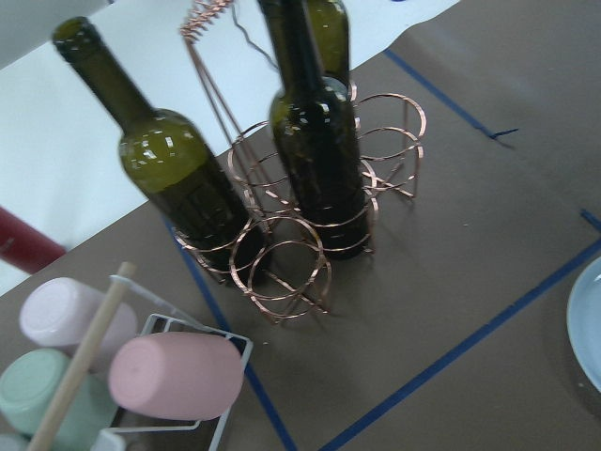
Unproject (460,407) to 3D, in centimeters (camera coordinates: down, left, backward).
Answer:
(17.4, -15.5, -42.4)

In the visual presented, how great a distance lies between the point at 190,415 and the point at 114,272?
10.43 inches

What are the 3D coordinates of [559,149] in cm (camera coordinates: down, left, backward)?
(-9.4, -31.2, -52.6)

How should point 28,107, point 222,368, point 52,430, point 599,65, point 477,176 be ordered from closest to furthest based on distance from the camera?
point 52,430 → point 222,368 → point 477,176 → point 599,65 → point 28,107

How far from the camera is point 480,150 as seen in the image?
54.6cm

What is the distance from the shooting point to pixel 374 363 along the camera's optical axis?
1.501 feet

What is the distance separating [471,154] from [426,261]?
0.515 feet

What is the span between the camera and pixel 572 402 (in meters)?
0.407

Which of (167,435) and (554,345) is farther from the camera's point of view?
(167,435)

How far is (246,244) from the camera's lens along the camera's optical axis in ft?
1.559

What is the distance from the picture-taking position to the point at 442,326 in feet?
1.511

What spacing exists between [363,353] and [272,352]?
0.328 feet

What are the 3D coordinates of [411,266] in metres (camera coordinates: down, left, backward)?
(0.043, -0.126, -0.496)

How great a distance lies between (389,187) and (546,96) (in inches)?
9.48

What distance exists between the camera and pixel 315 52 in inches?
11.71

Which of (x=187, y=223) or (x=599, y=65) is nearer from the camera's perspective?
(x=187, y=223)

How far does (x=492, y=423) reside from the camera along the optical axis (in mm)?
413

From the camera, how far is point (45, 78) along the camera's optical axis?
0.908 meters

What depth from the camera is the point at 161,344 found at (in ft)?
1.142

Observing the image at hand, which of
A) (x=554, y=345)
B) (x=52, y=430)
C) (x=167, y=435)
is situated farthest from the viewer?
(x=167, y=435)

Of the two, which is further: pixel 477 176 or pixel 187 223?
pixel 477 176

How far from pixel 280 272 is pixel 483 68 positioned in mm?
398

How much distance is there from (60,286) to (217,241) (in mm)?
148
